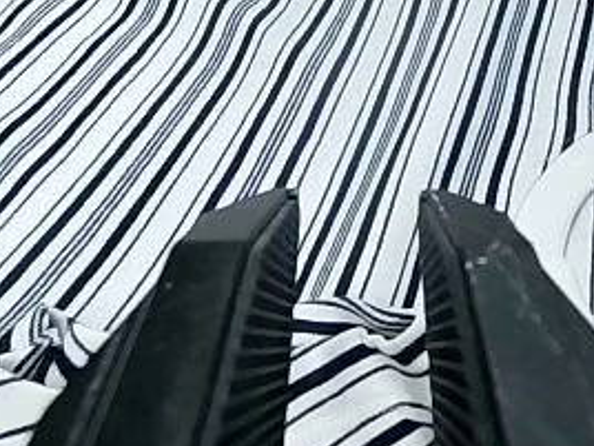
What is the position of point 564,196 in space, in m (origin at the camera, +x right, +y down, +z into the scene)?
(0.082, -0.008, 0.197)

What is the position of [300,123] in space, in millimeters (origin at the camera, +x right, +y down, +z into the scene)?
(1, -33, 222)

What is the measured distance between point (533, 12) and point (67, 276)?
0.20 m

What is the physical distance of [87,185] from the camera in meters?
0.21

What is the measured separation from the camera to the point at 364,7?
26.3 cm

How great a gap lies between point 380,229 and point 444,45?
96 mm

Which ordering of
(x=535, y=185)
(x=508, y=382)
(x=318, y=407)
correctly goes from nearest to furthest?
1. (x=508, y=382)
2. (x=318, y=407)
3. (x=535, y=185)

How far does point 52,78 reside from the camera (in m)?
0.24

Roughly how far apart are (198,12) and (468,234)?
21.0 centimetres

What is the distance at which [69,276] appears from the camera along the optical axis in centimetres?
18.6

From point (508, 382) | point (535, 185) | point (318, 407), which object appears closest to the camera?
point (508, 382)

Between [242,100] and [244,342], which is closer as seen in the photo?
[244,342]

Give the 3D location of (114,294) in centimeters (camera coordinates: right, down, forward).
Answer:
(-4.6, 1.8, 18.2)

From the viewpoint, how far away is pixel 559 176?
20.3 centimetres

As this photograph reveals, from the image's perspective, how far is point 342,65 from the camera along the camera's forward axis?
0.24m

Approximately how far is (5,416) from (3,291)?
0.123 ft

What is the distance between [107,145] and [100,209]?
2.7cm

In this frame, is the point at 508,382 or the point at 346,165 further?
the point at 346,165

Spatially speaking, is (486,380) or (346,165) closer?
(486,380)

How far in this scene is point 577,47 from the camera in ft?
0.81

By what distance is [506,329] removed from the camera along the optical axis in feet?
0.21

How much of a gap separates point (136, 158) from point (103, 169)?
10 millimetres

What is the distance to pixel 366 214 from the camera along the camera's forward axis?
19.5 cm
